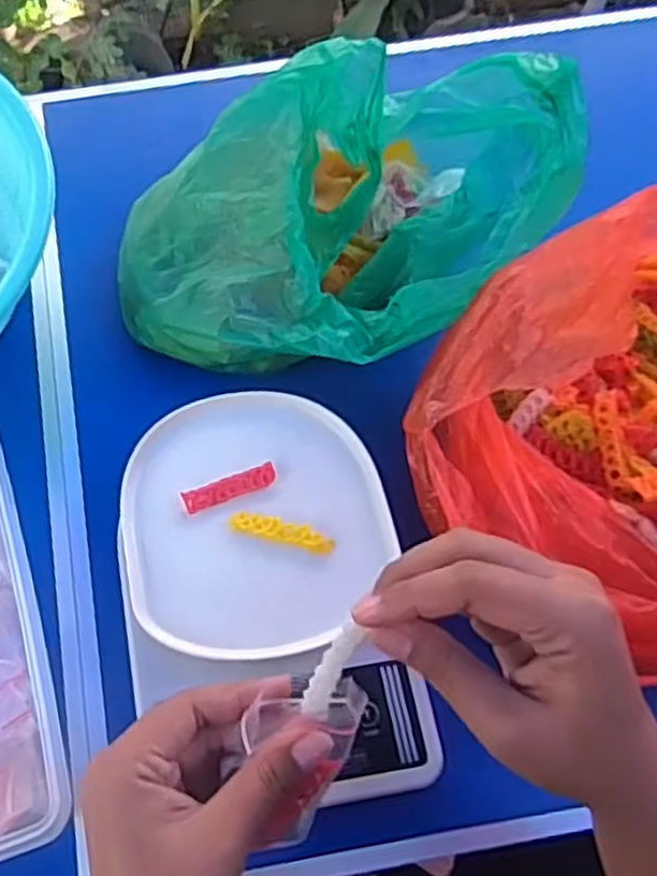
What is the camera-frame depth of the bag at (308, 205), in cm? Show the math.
Edge pixels: (132, 205), (571, 205)
True size parallel to the image plane ~ 27.4 cm
Size in the image = 571 - 132 = 439 px
Focal length ~ 770 px
Distance = focal length * true size / size in the image = 770 * 27.4 / 439 = 48.1 cm
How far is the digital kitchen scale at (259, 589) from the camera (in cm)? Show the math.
Edge pixels: (321, 406), (323, 805)
True size parallel to the image plane ~ 22.5 cm
Size in the image = sqrt((323 - 321)**2 + (805 - 406)**2) = 399 px
Distance = focal length * true size / size in the image = 770 * 22.5 / 399 = 43.4 cm
